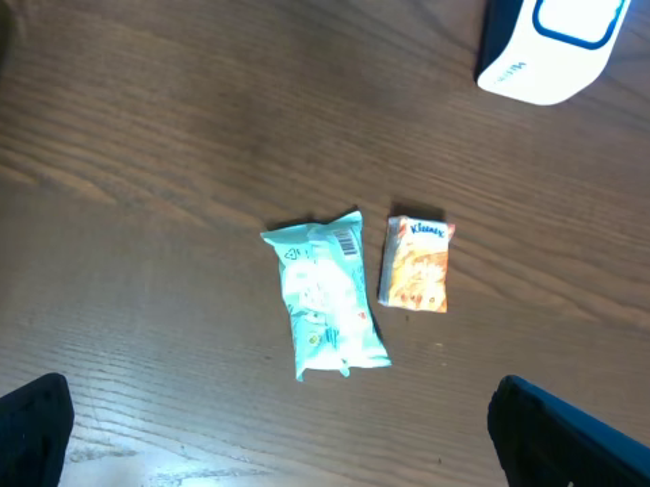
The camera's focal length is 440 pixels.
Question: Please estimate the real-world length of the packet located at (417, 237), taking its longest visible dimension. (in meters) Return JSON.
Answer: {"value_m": 0.071}

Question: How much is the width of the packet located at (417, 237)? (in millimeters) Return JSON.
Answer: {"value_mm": 50}

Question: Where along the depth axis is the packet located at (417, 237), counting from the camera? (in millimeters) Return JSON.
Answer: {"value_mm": 348}

